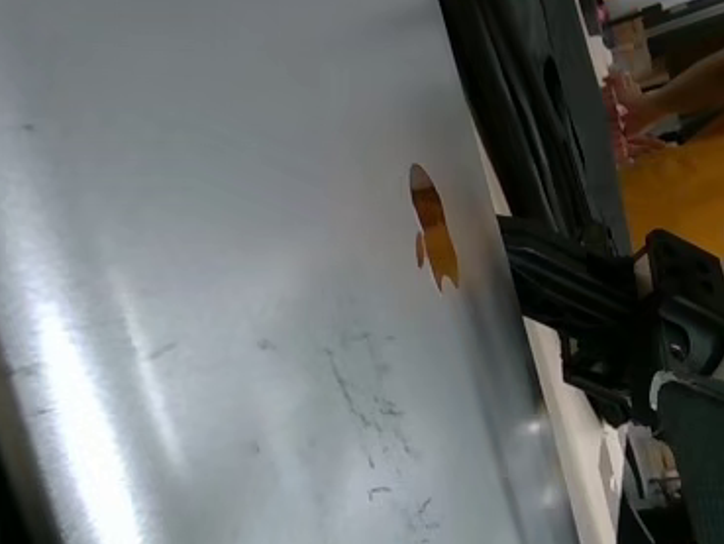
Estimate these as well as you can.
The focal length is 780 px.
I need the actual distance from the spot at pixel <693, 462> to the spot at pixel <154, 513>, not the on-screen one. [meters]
0.065 meters.
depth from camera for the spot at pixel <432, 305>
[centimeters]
14.4 centimeters.
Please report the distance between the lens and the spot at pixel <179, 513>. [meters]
0.068 meters.
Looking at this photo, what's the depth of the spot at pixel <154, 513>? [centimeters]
6.6 centimeters.
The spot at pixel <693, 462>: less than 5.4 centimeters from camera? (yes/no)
No.
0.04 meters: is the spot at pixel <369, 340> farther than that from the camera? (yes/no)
Yes.
